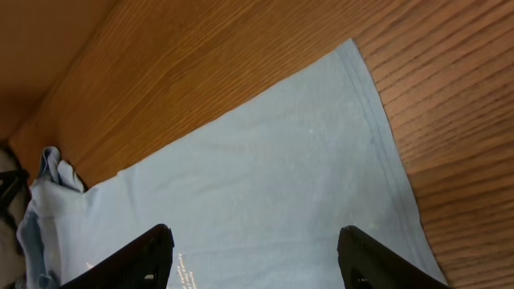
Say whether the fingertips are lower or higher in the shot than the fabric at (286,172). lower
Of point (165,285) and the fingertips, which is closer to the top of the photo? the fingertips
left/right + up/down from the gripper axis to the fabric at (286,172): right: 3.0 cm, then down: 5.9 cm
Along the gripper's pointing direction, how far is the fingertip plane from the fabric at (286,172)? 14.5 cm
